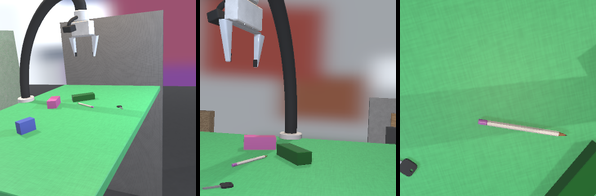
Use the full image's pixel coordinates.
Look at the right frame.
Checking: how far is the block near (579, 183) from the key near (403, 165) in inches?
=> They're about 10 inches apart.
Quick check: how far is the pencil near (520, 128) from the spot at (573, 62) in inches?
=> Around 4 inches.
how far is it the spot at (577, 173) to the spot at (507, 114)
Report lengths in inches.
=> I'd say 5 inches.
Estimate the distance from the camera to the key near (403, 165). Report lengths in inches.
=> Maybe 14 inches.
